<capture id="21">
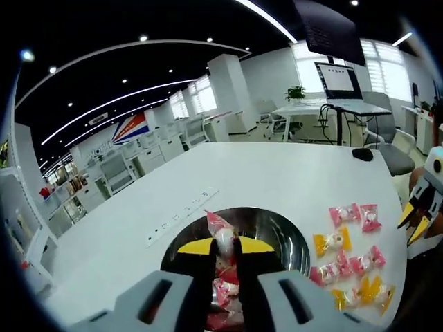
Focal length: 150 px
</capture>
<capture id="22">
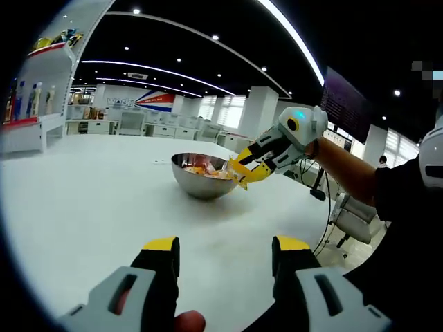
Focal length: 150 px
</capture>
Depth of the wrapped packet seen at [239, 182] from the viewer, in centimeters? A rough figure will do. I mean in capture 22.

26 cm

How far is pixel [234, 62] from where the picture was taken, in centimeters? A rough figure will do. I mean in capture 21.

352 cm

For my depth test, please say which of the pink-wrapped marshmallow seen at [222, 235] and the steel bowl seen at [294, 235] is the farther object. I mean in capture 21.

the steel bowl

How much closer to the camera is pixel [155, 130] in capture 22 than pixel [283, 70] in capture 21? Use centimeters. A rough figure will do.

134 cm

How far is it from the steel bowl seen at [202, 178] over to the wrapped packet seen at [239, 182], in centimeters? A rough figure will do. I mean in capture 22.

9 cm

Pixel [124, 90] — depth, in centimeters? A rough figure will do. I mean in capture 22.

515 cm

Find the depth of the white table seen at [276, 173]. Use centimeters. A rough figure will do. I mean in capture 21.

48 cm

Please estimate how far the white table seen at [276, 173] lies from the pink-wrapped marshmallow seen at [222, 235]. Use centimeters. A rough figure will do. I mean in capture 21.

41 cm

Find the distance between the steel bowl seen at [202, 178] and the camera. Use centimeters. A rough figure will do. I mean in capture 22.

30 cm

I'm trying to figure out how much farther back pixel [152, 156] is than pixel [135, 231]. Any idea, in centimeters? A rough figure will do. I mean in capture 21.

171 cm

